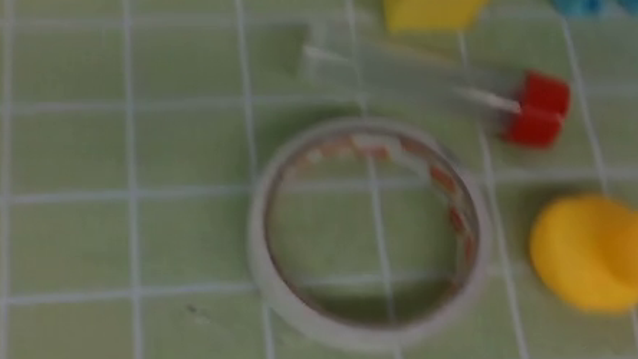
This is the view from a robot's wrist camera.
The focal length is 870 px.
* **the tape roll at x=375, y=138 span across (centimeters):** 9.3
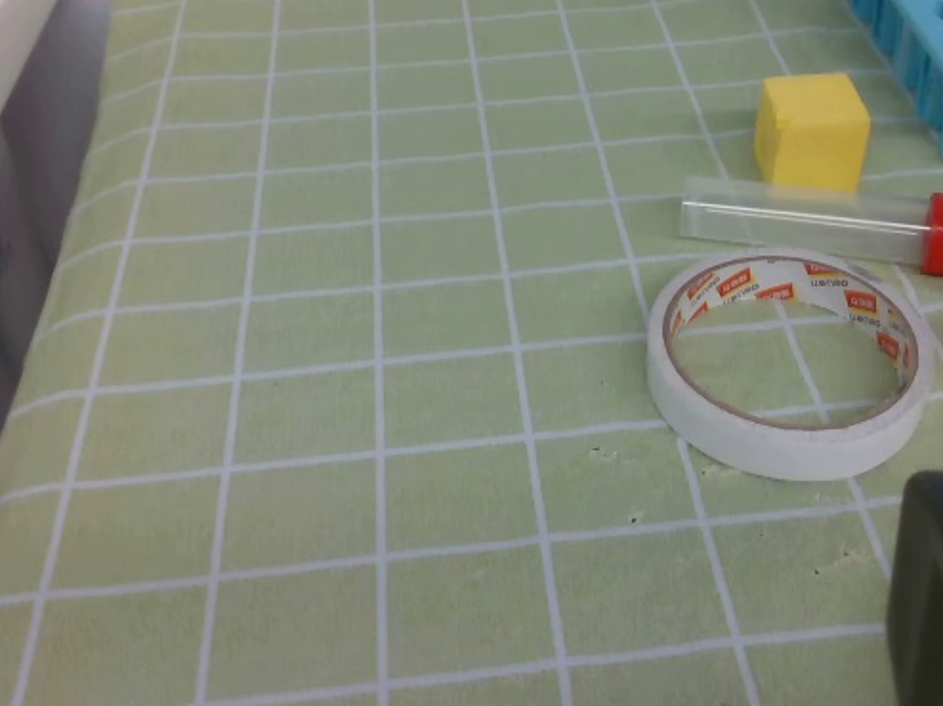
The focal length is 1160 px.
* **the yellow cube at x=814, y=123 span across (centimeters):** 4.6
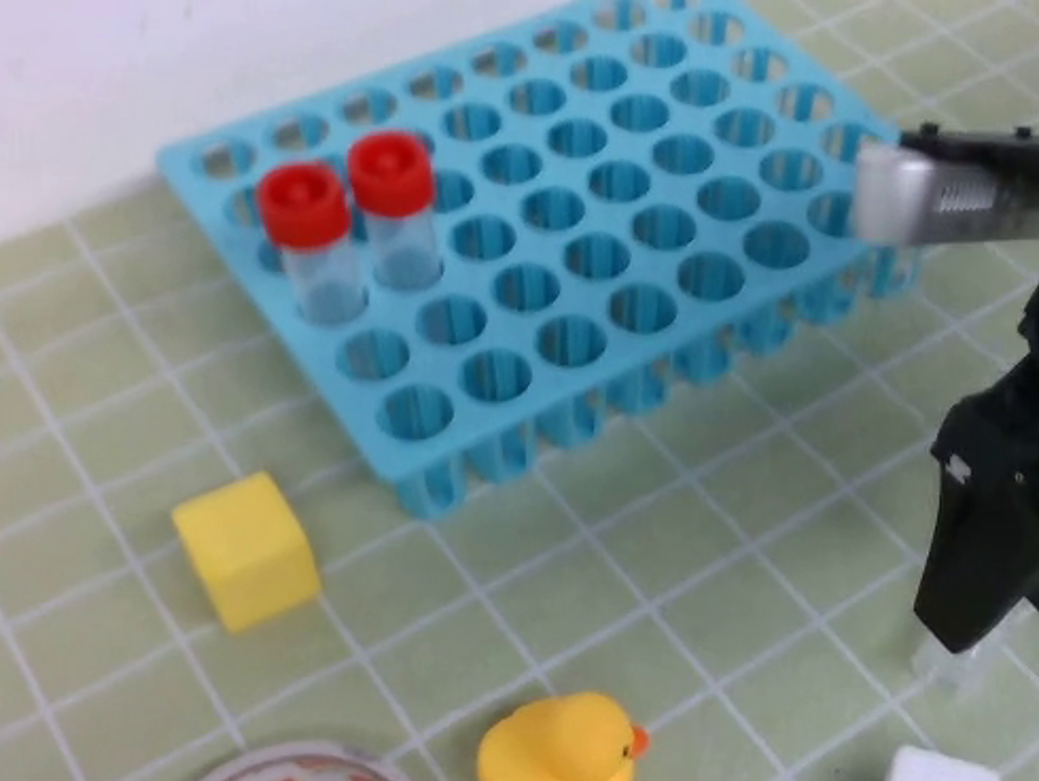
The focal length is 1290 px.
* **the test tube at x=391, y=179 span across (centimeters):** 2.4
